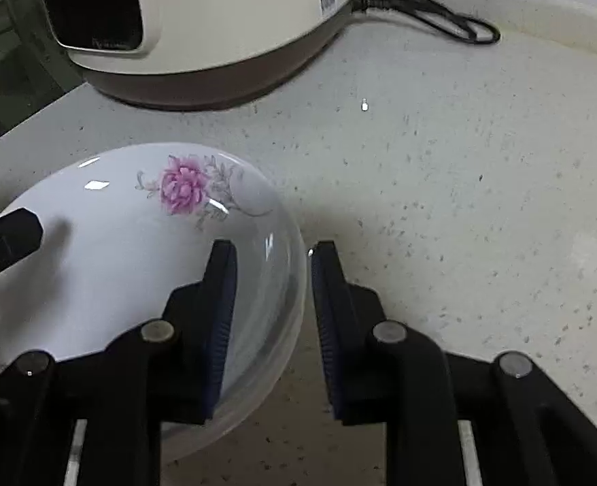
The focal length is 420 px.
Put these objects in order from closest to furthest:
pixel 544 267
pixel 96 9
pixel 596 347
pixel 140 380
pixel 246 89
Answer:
pixel 140 380
pixel 596 347
pixel 544 267
pixel 96 9
pixel 246 89

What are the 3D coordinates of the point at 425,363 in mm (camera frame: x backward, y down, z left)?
(-75, 23, -24)

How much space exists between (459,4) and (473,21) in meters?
0.024

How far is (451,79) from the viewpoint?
290 mm

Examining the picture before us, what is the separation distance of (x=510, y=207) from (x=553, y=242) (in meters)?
0.032

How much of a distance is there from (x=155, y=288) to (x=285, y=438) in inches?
3.26

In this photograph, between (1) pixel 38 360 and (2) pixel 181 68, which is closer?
(1) pixel 38 360

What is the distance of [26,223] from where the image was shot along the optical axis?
0.492ft

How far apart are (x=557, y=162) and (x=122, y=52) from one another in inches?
11.03

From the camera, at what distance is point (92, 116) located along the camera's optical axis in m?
0.297

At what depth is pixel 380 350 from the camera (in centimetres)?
7.9

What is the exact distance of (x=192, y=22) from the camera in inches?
8.43

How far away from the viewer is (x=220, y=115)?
28.2 centimetres

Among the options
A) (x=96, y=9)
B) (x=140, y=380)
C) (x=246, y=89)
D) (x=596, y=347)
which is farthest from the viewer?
(x=246, y=89)

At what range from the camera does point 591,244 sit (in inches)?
7.22

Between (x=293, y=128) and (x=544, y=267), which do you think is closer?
(x=544, y=267)

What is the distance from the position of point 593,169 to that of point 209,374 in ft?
0.829

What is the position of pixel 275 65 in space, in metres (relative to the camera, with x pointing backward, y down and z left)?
(-0.267, -0.119, 0.015)

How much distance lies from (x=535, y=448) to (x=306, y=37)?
0.282 m

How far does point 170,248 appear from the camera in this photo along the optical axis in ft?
0.600

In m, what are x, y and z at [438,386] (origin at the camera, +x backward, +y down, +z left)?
(-0.070, 0.026, -0.025)

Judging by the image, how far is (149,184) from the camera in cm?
18.7

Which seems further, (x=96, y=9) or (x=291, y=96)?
(x=291, y=96)
